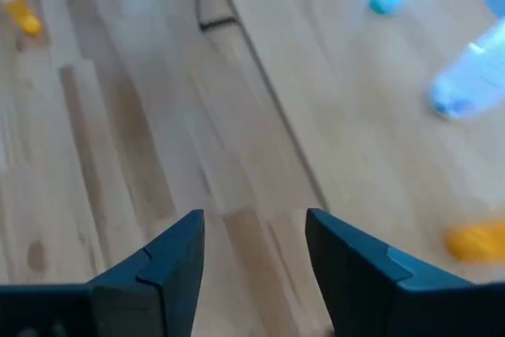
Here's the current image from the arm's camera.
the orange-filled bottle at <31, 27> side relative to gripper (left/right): Left.
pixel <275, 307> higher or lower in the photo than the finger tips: Lower.
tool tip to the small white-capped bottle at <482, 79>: 6.5 inches.
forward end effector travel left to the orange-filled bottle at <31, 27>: 13.1 inches.
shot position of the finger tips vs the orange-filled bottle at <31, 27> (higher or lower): Lower.
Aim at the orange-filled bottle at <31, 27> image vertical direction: Up.
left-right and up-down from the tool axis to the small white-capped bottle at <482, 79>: Right: 5.3 inches / up: 1.7 inches.
